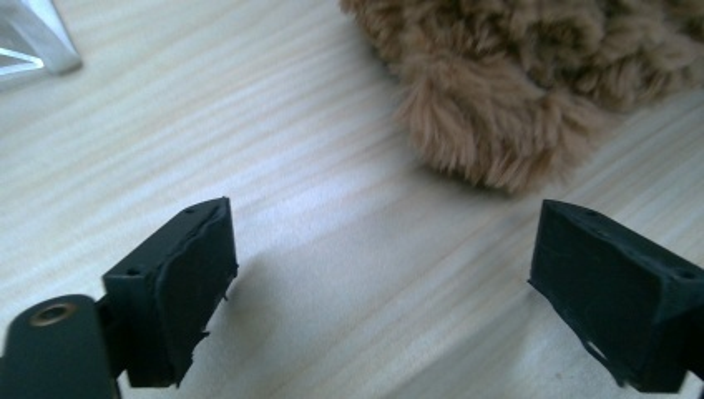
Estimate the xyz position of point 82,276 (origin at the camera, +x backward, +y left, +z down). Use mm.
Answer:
(-104, 79, 22)

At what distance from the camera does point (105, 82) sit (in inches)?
5.55

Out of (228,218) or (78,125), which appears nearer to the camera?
(228,218)

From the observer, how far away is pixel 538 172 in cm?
10.1

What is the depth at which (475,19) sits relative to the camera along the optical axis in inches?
3.48

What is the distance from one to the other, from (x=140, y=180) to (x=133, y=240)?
22mm

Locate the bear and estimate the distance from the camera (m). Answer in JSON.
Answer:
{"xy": [498, 83], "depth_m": 0.093}

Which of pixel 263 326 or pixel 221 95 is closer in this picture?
pixel 263 326

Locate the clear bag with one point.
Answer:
(34,42)

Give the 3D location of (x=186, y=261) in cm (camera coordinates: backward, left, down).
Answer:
(-6.6, 3.1, 1.1)

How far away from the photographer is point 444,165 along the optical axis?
10.4cm

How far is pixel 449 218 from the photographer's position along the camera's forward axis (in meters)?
0.112

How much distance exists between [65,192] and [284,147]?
7.3 cm

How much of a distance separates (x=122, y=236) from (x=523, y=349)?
0.394 ft

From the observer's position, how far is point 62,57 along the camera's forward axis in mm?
140

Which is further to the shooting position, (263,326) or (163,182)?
(163,182)

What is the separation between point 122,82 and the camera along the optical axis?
5.54 inches

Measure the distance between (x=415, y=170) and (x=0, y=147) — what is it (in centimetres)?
14.6

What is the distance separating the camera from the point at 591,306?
2.79 inches
